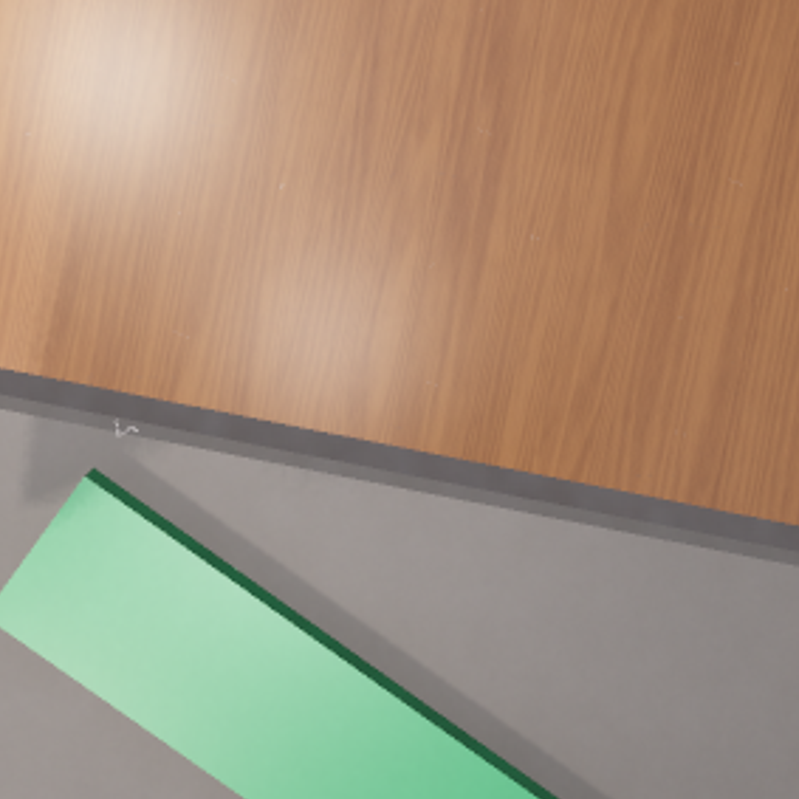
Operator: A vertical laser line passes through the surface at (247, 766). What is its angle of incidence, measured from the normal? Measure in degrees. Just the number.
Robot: 0
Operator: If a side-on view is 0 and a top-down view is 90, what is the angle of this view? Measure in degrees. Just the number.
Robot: 81
